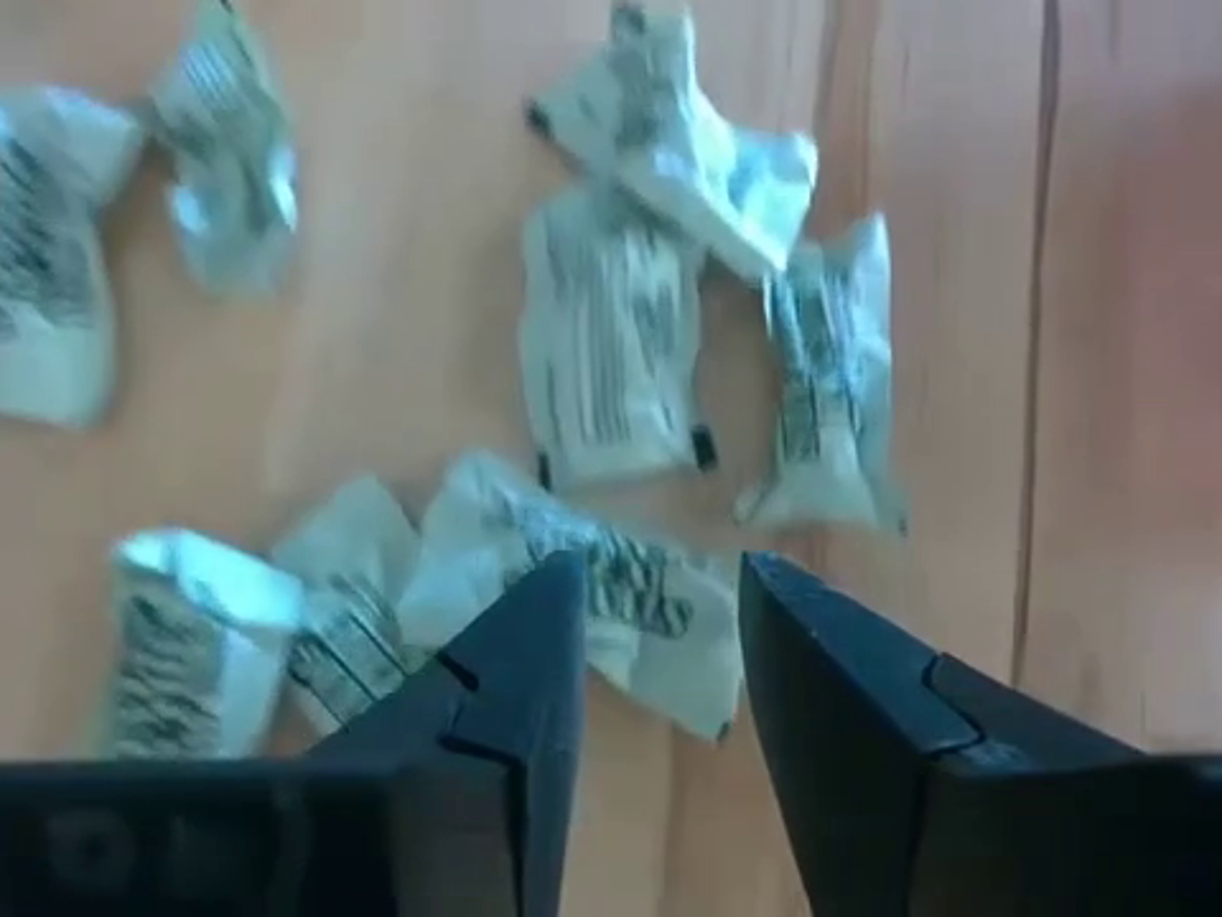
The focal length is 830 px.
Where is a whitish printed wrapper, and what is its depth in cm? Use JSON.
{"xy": [207, 602], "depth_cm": 11.9}
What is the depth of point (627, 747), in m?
0.134
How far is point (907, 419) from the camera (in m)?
0.146
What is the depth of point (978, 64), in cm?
15.8
